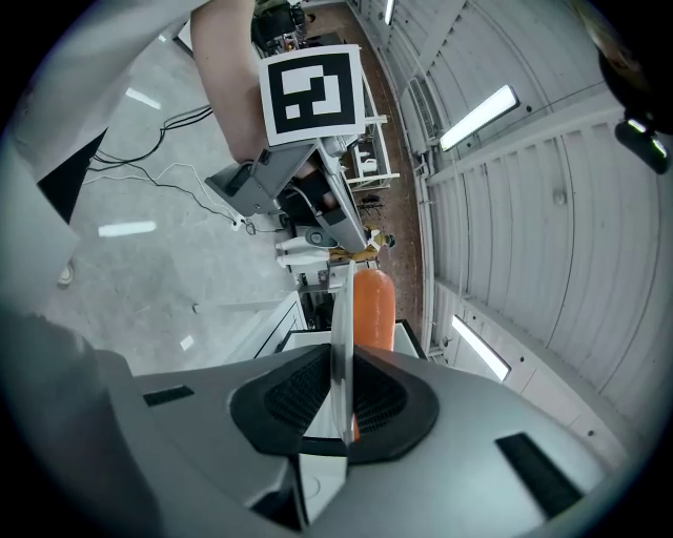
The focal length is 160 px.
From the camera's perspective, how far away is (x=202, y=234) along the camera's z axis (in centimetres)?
102.7

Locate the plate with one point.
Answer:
(342, 346)

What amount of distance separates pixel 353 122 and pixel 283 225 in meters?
2.836

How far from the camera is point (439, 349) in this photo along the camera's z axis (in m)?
3.128

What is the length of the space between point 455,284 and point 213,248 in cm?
352.3

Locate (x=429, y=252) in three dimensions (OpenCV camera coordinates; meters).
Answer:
(1.675, -0.274, 2.648)

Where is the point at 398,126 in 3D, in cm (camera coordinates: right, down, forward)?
(122.7, -285.6, 247.1)

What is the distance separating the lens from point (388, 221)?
2946mm

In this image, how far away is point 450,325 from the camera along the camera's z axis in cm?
273.9

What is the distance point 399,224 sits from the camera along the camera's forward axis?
2949mm

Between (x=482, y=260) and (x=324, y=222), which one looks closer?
(x=324, y=222)

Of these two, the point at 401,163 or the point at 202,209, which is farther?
the point at 401,163

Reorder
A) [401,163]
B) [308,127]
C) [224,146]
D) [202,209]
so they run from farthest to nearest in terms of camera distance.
[401,163] > [224,146] > [202,209] > [308,127]

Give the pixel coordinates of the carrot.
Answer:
(373, 308)

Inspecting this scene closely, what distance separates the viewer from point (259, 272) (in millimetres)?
1799

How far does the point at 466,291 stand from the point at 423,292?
1.043 m

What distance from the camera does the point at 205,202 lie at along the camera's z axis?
1062mm

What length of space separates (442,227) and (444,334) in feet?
7.581

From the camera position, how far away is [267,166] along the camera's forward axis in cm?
10.5
